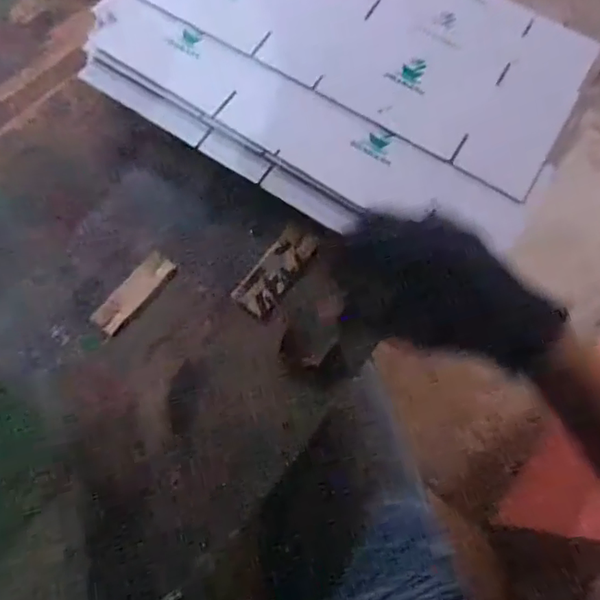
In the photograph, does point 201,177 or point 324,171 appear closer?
point 324,171

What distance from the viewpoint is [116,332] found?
0.480 m

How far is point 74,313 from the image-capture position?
0.483m

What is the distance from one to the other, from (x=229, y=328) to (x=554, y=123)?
14.39 inches

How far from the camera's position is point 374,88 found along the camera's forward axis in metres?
0.509

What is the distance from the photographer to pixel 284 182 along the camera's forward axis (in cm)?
48.2

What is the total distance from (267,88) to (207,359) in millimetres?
268

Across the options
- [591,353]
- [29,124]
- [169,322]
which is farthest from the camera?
[591,353]

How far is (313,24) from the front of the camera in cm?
52.8

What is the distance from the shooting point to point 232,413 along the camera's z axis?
481 millimetres

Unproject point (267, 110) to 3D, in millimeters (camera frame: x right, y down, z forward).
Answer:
(-32, -182, 496)

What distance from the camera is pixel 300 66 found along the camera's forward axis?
0.510 metres

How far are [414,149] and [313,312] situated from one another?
180 mm

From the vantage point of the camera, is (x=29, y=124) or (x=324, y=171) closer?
(x=324, y=171)

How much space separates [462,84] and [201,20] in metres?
0.268

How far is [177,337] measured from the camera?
48.6 centimetres

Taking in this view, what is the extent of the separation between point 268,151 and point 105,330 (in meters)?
0.225

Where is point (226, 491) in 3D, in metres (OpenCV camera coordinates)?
(-0.066, 0.170, 0.463)

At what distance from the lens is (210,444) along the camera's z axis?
46.9 cm

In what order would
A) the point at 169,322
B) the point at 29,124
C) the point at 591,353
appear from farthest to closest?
the point at 591,353, the point at 29,124, the point at 169,322

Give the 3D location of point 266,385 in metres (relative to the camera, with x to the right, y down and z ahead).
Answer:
(-0.032, 0.080, 0.491)

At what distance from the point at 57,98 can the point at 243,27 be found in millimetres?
222

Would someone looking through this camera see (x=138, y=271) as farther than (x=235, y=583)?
Yes
